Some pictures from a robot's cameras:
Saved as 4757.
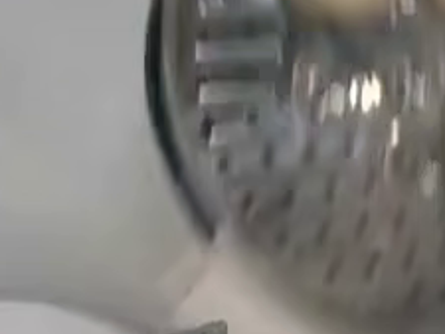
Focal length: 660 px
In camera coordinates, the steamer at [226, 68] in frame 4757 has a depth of 35.5 cm.
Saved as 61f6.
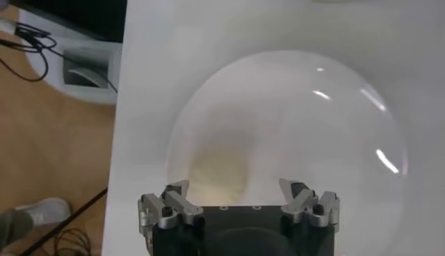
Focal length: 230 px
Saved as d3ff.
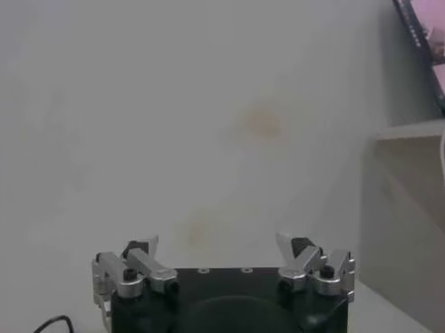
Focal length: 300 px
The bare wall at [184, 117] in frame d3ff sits 54.0 cm from the camera.
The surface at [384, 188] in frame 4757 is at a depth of 36.8 cm.
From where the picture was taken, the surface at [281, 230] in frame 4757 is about 35.7 cm away.
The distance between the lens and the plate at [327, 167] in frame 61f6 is 31.2 cm.
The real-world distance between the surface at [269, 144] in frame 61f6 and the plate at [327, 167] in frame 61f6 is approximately 8.5 cm.
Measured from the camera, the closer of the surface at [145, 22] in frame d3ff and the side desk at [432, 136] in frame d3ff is the side desk at [432, 136] in frame d3ff.
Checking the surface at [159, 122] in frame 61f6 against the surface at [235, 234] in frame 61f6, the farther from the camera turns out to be the surface at [159, 122] in frame 61f6.
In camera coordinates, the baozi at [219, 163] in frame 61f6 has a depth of 31.4 cm.
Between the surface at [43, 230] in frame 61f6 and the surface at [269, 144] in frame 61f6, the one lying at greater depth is the surface at [43, 230] in frame 61f6.
